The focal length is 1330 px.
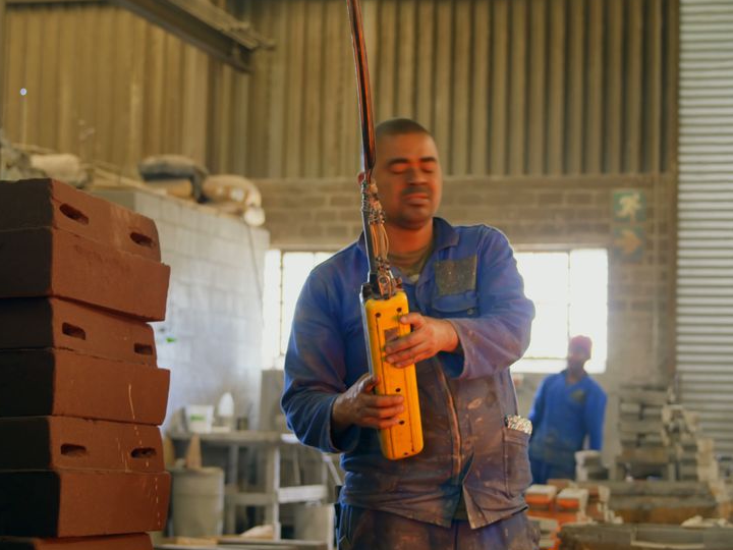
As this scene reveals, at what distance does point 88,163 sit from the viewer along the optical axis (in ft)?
44.8

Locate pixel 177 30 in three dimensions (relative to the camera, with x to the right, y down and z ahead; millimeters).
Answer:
(-1931, -2504, 13630)

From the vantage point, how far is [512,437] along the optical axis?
344cm

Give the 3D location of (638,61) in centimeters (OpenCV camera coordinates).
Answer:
(308, -241, 1496)

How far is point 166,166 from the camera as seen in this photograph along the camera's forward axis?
13.4 m

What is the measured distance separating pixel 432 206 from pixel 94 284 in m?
1.12

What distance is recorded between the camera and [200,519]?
11.9 m

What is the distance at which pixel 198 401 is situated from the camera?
13454mm

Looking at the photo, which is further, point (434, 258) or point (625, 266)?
point (625, 266)

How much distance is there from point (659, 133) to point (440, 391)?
1208 centimetres

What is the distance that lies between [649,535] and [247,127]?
11643 millimetres

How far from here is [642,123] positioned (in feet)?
49.3

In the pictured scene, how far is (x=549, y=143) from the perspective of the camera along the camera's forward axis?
15.2 m

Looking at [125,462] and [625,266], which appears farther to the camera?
[625,266]

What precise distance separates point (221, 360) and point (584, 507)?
6.48m

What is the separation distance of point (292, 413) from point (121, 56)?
1290 cm

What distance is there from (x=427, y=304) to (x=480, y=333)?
26 cm

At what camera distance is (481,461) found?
3.38m

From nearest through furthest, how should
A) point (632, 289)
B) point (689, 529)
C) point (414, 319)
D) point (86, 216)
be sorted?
point (414, 319)
point (86, 216)
point (689, 529)
point (632, 289)

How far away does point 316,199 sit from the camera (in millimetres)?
15624

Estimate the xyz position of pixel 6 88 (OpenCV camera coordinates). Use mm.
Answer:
(-4326, -2246, 16069)

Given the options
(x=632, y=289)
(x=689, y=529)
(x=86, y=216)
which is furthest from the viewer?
(x=632, y=289)

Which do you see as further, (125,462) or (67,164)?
(67,164)
